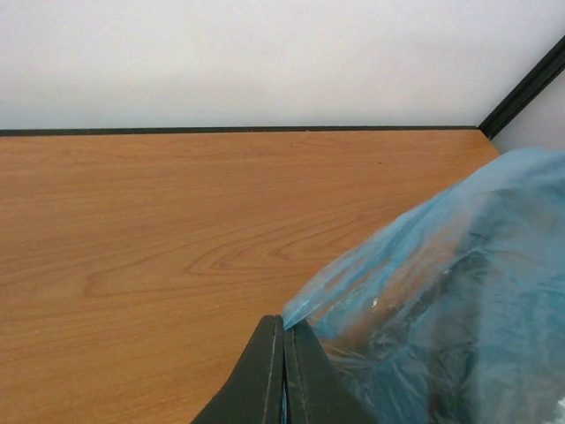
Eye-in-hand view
What is the true 3D distance from the point at (48,154) to the point at (320,86)?
roughly 359 millimetres
Give me the depth of the point at (365,51).
roughly 470 millimetres
If you measured straight from the point at (199,361) to the point at (15,273) with a ruler, what would you get?
roughly 182 millimetres
Of the point at (320,86) and the point at (199,361), which has the smaller depth?
the point at (199,361)
hey which is further back, the point at (509,142) or the point at (203,55)
the point at (509,142)
what is distance of the point at (15,273) to the camera
roughly 304 millimetres
